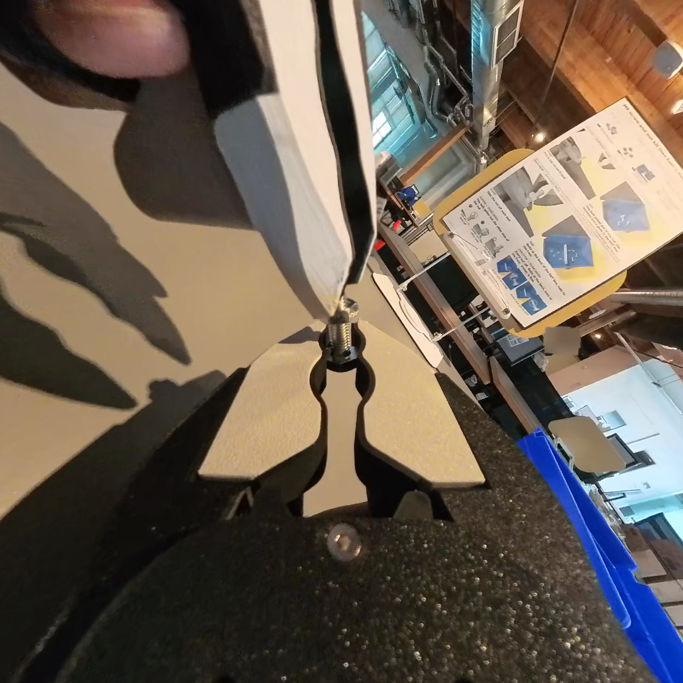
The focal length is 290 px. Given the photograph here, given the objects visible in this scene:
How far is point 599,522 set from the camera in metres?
0.39

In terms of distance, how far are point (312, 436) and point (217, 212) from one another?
0.06 metres

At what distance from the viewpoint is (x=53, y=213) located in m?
0.14

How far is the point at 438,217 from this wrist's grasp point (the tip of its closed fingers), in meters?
0.57

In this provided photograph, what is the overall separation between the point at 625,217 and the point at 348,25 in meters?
0.72

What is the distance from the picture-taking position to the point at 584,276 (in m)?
0.55

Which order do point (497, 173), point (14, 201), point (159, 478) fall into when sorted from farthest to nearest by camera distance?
point (497, 173) > point (14, 201) > point (159, 478)

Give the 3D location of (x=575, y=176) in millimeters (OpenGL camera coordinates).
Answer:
(455, 322, -558)

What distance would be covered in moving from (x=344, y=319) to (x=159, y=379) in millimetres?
102

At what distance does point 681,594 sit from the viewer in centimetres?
166.7

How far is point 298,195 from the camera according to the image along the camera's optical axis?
0.06 metres

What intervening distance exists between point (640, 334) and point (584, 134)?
5.73 m

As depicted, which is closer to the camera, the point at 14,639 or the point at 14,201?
the point at 14,639

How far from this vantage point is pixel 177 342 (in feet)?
0.52

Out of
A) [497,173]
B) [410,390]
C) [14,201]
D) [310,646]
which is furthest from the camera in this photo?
[497,173]

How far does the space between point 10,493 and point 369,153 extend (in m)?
0.16

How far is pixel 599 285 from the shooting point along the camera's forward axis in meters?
0.54

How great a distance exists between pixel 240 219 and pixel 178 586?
75 mm

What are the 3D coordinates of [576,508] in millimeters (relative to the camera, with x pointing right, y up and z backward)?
(202, -144, -247)

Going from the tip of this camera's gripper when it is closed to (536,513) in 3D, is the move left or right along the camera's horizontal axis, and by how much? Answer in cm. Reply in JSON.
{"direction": "right", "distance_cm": 3.9}

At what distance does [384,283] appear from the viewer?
609 mm

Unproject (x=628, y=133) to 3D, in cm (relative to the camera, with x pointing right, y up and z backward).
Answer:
(56.8, 41.2, -56.6)

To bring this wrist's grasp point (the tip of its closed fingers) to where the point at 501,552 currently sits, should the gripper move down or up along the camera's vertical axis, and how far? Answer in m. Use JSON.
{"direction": "down", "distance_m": 0.046}

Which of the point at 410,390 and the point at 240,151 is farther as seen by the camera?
the point at 410,390

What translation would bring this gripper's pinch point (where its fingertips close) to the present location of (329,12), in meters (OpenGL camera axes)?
(-0.003, 0.078, 0.066)

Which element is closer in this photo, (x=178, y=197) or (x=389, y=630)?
(x=389, y=630)

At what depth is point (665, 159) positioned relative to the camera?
56.1 cm
